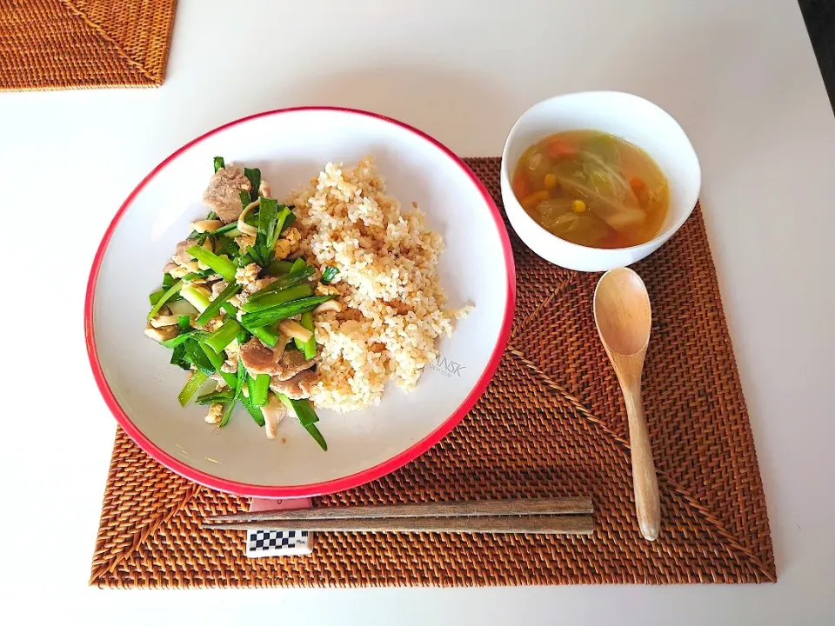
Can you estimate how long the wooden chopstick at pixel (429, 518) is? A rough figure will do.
9 inches
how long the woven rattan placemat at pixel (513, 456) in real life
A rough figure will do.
15 inches
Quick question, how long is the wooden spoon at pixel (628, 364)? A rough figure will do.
7 inches
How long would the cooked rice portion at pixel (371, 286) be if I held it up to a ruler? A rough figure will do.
6 inches
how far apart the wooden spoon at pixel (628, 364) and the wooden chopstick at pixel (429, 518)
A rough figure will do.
6 inches
